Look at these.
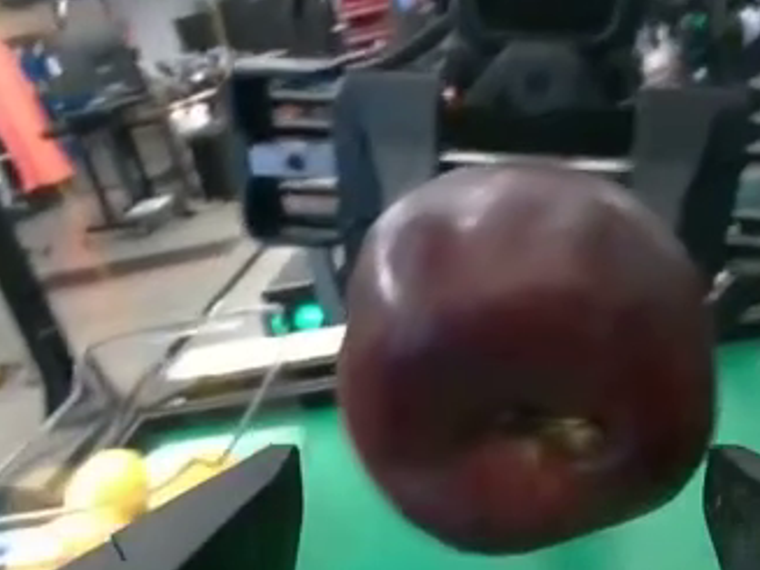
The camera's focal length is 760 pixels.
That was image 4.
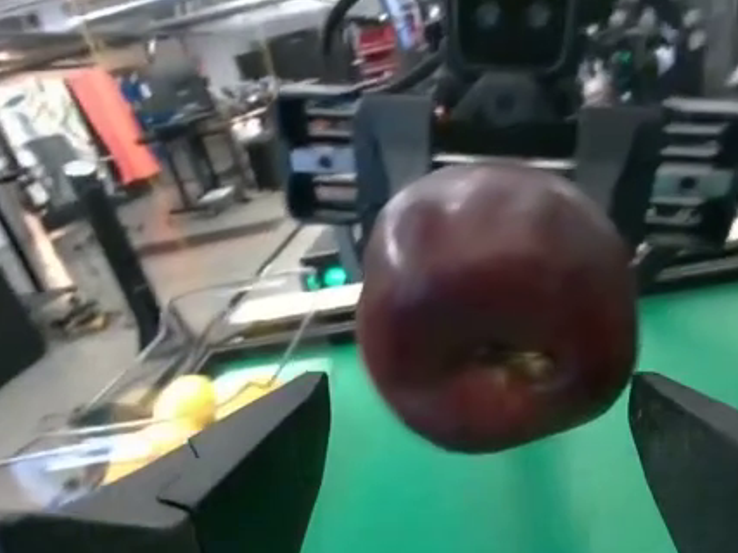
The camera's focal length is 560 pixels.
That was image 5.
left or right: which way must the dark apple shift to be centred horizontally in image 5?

left

